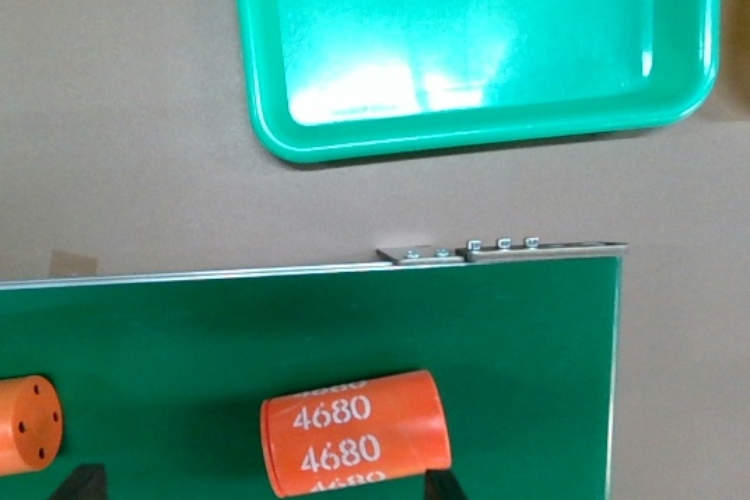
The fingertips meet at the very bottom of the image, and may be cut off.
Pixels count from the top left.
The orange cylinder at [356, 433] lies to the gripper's right.
